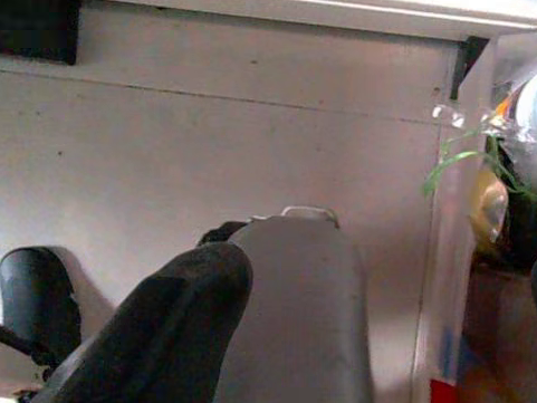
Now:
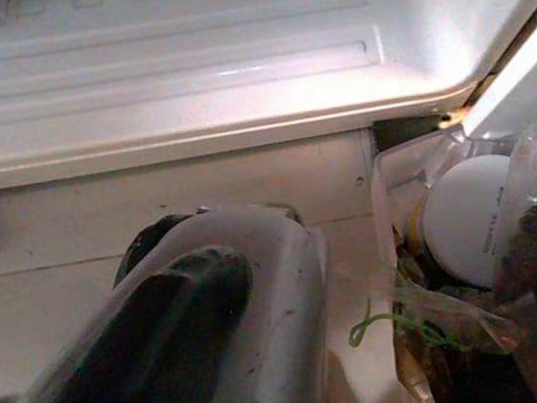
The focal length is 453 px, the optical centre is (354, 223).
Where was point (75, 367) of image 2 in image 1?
on the gripper
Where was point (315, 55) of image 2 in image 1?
out of view
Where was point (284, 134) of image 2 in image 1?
[384, 23]
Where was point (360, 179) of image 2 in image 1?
[436, 89]
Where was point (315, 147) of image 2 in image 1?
[404, 47]
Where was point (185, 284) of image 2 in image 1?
on the gripper
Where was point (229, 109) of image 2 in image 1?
out of view
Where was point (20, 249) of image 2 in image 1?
[110, 64]
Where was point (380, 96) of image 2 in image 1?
[487, 8]
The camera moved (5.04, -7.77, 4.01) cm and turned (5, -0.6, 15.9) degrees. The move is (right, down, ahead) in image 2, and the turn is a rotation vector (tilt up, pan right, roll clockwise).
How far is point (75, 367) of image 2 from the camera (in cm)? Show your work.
In image 1: it moves with the camera, so can't triangulate
Depth by eye ≈ 6.2 cm
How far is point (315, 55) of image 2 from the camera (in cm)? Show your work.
In image 1: out of view, so can't triangulate
Depth by eye ≈ 38.0 cm
